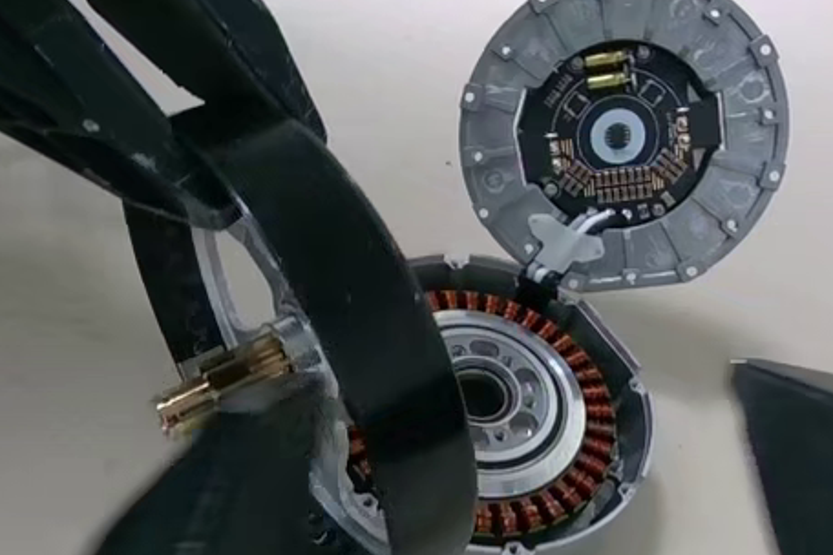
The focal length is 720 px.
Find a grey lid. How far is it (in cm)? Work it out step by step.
Pixel: (660, 6)
Opposite edges: (463, 161), (786, 101)
Span in the image = √((786 − 463)² + (161 − 101)²) = 329 px
True span ≈ 8.9 cm
Distance from the camera = focal length × true span / span in the image = 720 × 8.9 / 329 = 19.5 cm
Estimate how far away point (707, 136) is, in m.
0.20
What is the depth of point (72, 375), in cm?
19.0
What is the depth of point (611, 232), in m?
0.20
